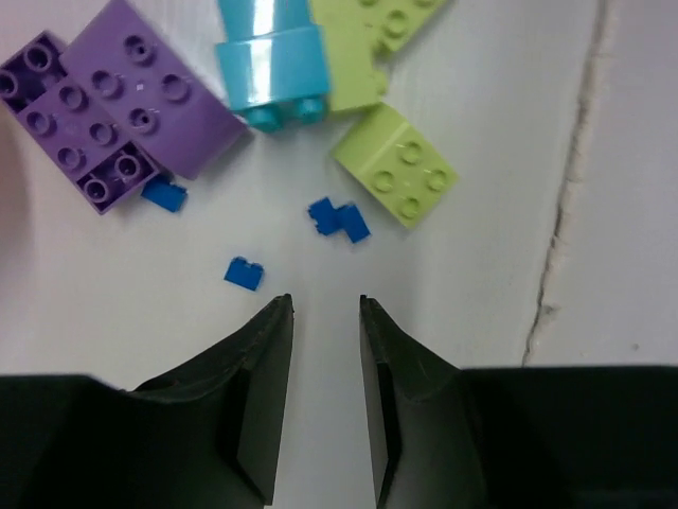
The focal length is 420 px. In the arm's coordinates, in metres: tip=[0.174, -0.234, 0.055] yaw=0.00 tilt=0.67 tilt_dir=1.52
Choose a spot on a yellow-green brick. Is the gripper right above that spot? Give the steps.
Yellow-green brick: at (385, 153)
Spot straight below the gripper: (324, 271)
Offset right in the picture ~ 0.026 m
Offset up in the picture ~ 0.055 m
Picture right, in the arm's axes = (cos(yaw), sin(yaw)) = (cos(0.00), sin(0.00)) = (1.000, 0.000)
Picture up, in the arm's axes = (-sin(yaw), cos(yaw)) = (0.000, 1.000)
Move = offset right * picture right + offset up * picture up = 0.026 * (1.000, 0.000) + 0.055 * (0.000, 1.000) = (0.026, 0.055) m
Target = tip + move = (0.174, -0.234) + (0.026, 0.055) = (0.200, -0.179) m
Length of the move = sqrt(0.026**2 + 0.055**2) = 0.061 m
Lined up (within 0.02 m)? 0.061 >= 0.02, so no
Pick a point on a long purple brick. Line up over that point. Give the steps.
Long purple brick: at (119, 58)
Spot straight below the gripper: (324, 271)
Offset right in the picture ~ -0.068 m
Offset up in the picture ~ 0.085 m
Picture right, in the arm's axes = (cos(yaw), sin(yaw)) = (cos(0.00), sin(0.00)) = (1.000, 0.000)
Picture up, in the arm's axes = (-sin(yaw), cos(yaw)) = (0.000, 1.000)
Move = offset right * picture right + offset up * picture up = -0.068 * (1.000, 0.000) + 0.085 * (0.000, 1.000) = (-0.068, 0.085) m
Target = tip + move = (0.174, -0.234) + (-0.068, 0.085) = (0.106, -0.149) m
Length of the move = sqrt((-0.068)**2 + 0.085**2) = 0.109 m
Lined up already (within 0.02 m)? 0.109 >= 0.02, so no
